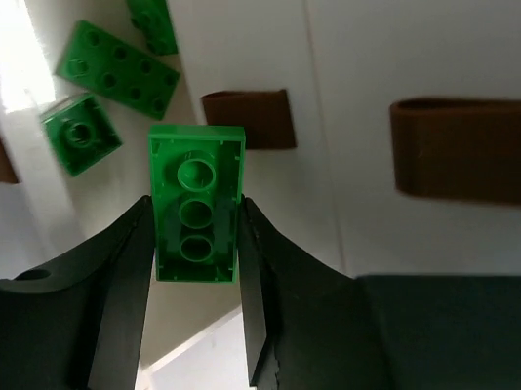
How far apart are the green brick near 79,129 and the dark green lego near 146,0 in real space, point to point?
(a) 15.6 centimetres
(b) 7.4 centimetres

(b) 7.4 centimetres

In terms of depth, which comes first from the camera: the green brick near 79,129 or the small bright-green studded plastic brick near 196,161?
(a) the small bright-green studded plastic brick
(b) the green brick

(a) the small bright-green studded plastic brick

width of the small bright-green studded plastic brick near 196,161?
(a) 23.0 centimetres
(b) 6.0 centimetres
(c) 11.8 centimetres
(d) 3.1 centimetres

(d) 3.1 centimetres

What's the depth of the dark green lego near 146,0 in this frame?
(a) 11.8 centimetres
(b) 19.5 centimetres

(b) 19.5 centimetres

